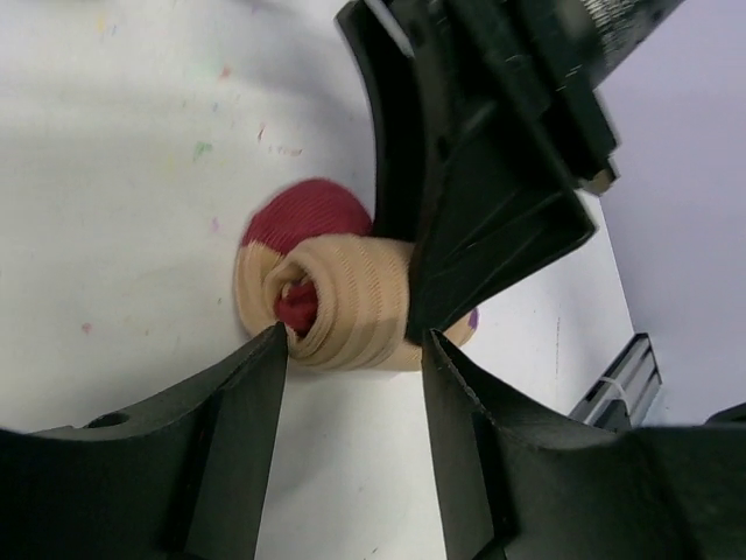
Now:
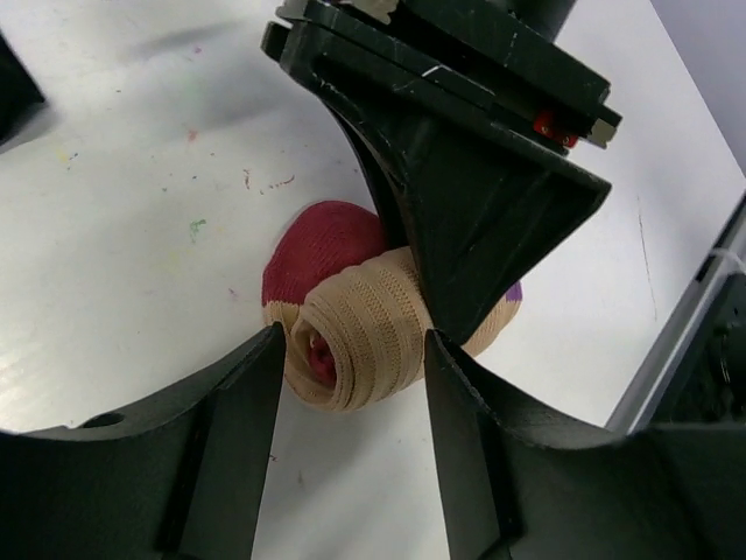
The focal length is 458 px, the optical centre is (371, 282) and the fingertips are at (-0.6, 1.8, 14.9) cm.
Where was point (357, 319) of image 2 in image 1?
[354, 278]
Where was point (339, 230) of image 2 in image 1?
[337, 206]
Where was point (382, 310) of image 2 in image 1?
[376, 279]
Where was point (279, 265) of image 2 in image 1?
[271, 215]
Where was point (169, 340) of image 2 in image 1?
[139, 237]
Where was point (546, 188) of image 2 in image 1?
[546, 214]
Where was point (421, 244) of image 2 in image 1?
[436, 222]
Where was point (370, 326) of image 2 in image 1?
[363, 290]
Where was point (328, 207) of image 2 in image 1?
[328, 185]
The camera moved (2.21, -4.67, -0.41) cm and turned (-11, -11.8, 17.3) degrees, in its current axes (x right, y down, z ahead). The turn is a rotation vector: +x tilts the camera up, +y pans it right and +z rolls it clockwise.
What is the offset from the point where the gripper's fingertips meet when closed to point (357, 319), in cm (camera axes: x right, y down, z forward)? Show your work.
Match in image 1: (354, 278)
Lens distortion: small
Without the rotation = (354, 278) rotated by (11, 11.8, -17.3) degrees = (434, 180)
Disparity in y = 180 − 319 = -139 px
Pixels from centre = 180 − 282 = -102 px
Depth = (focal length × move down − pixels from centre × move ahead) / disparity = (458 × (-4.67) − (-102) × (-0.41)) / (-139) = (-2138.86 − 41.82) / (-139) = -2180.68 / (-139) = 15.7 cm
Right of the camera = (x − centre x) × depth / focal length = (357 − 371) × 15.7 / 458 = -0.5 cm
Down from the camera = (y − centre y) × depth / focal length = (319 − 282) × 15.7 / 458 = 1.3 cm
From the fingertips = (right, down, depth) − fingertips = (-0.5, 1.3, 15.7) − (-0.6, 1.8, 14.9) = (0.1, -0.5, 0.8) cm
Between the fingers? maybe
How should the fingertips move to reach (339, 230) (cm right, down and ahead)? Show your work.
Match in image 1: (337, 206)
Lens distortion: small
Without the rotation = (337, 206) rotated by (11, 11.8, -17.3) degrees = (395, 112)
Disparity in y = 112 − 230 = -118 px
Pixels from centre = 112 − 282 = -170 px
Depth = (focal length × move down − pixels from centre × move ahead) / disparity = (458 × (-4.67) − (-170) × (-0.41)) / (-118) = (-2138.86 − 69.7) / (-118) = -2208.56 / (-118) = 18.7 cm
Right of the camera = (x − centre x) × depth / focal length = (339 − 371) × 18.7 / 458 = -1.3 cm
Down from the camera = (y − centre y) × depth / focal length = (230 − 282) × 18.7 / 458 = -2.1 cm
From the fingertips = (right, down, depth) − fingertips = (-1.3, -2.1, 18.7) − (-0.6, 1.8, 14.9) = (-0.7, -3.9, 3.8) cm
Between the fingers? no
